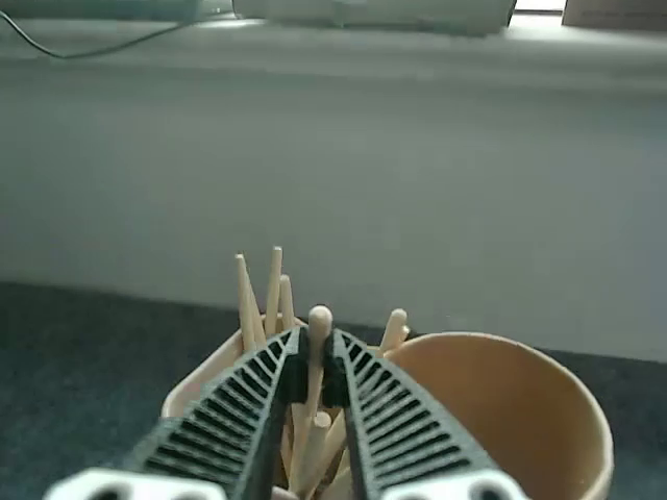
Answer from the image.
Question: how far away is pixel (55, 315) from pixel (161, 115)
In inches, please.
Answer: 9.5 in

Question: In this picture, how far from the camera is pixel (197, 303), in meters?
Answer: 0.489 m

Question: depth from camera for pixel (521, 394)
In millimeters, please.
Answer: 169 mm

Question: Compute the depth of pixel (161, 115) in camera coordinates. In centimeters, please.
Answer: 38.8 cm

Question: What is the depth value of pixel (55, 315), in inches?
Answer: 18.7 in

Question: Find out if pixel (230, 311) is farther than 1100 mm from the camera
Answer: no

